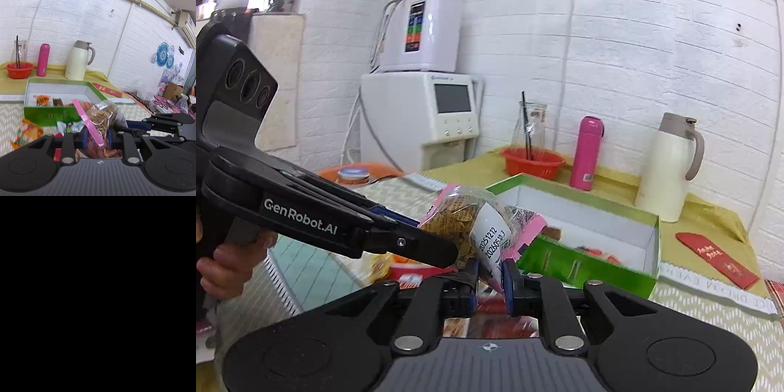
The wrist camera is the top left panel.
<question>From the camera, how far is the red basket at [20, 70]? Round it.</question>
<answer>I'd estimate 0.46 m.</answer>
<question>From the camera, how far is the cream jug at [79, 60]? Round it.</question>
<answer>I'd estimate 0.67 m.</answer>
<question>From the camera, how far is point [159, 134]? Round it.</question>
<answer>I'd estimate 0.41 m.</answer>
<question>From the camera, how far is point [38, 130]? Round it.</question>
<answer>I'd estimate 0.24 m.</answer>
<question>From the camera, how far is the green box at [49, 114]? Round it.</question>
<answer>I'd estimate 0.28 m.</answer>
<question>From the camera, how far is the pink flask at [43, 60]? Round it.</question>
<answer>I'd estimate 0.59 m.</answer>
